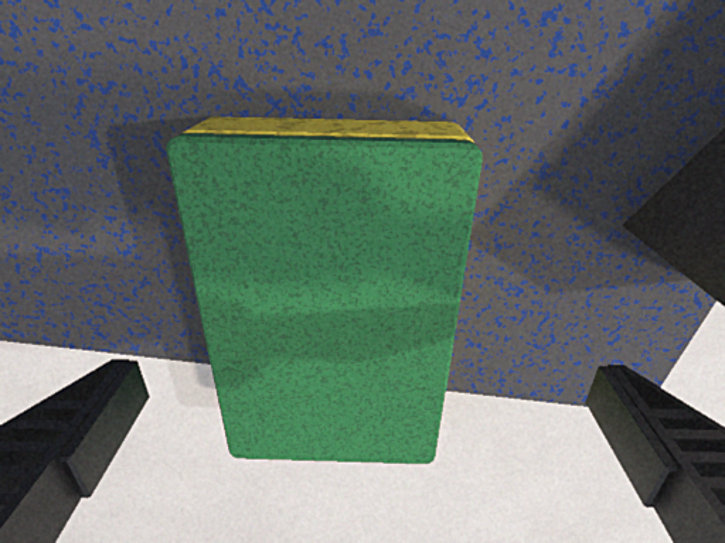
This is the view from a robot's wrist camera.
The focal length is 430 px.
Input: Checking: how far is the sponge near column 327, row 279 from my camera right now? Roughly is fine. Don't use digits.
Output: One hundred nine millimetres
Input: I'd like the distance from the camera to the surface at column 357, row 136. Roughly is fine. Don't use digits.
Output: Ninety-nine millimetres
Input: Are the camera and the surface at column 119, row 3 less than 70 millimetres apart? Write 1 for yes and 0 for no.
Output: 0
